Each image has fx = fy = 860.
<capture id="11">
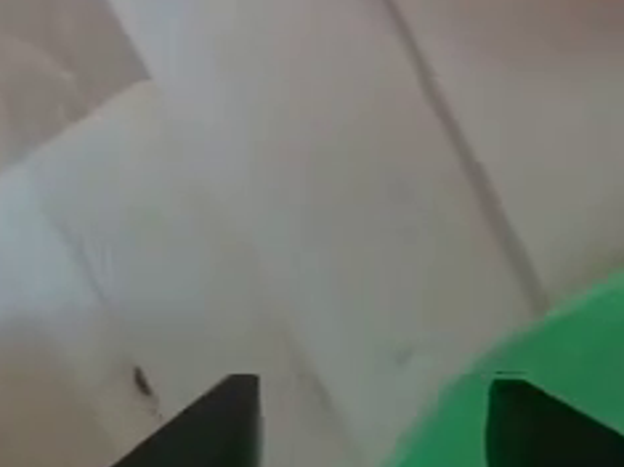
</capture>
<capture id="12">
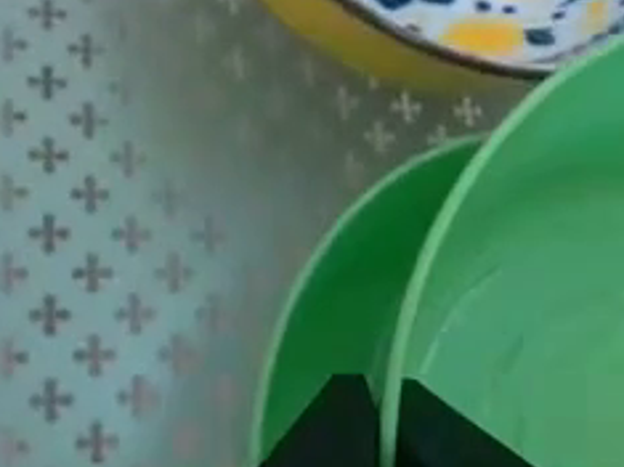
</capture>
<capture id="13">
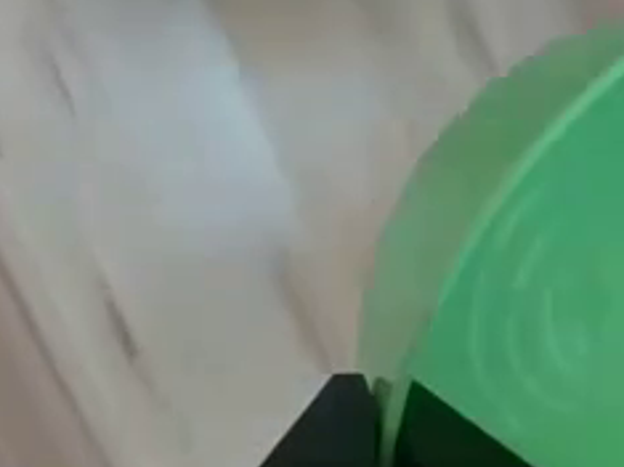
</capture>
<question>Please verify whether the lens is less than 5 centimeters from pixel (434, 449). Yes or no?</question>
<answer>no</answer>
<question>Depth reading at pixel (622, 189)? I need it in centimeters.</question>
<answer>14.2 centimeters</answer>
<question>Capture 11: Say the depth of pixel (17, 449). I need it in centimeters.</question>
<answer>17.8 centimeters</answer>
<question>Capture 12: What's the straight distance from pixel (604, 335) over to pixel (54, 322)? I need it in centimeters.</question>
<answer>20.2 centimeters</answer>
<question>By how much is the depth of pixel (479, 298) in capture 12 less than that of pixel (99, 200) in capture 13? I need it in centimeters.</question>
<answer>13.3 centimeters</answer>
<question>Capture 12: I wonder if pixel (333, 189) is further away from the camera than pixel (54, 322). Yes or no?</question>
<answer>yes</answer>
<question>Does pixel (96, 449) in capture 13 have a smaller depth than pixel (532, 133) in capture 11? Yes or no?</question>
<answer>no</answer>
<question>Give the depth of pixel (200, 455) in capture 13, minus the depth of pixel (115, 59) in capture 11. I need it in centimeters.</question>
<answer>12.0 centimeters</answer>
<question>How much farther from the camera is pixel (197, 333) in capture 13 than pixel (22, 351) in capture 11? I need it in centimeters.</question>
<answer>10.3 centimeters</answer>
